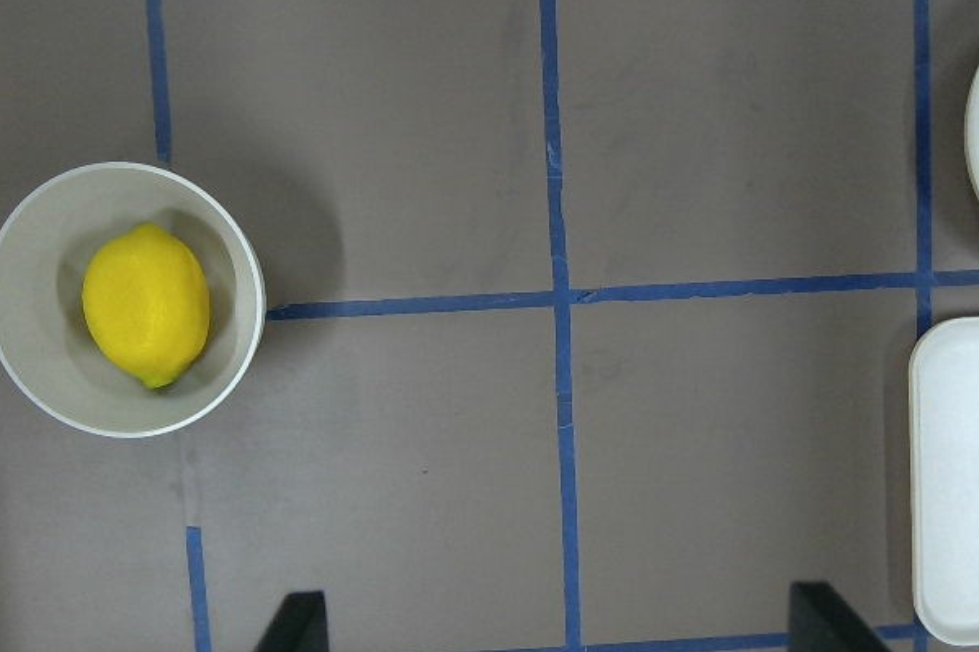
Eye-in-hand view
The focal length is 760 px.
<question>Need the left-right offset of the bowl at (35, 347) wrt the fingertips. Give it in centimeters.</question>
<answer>Approximately 27.7cm left.</answer>
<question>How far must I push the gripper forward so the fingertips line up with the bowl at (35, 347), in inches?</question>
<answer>Looks like 10.9in.</answer>
